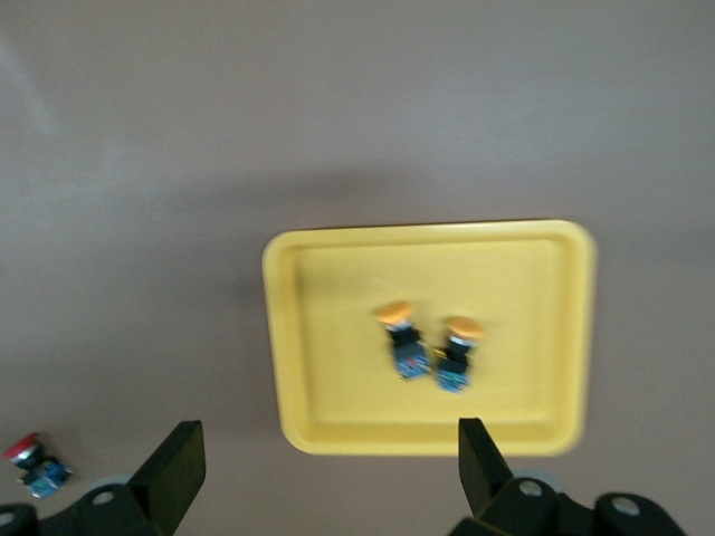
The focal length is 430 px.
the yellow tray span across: 340 millimetres.
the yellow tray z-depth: 463 millimetres.
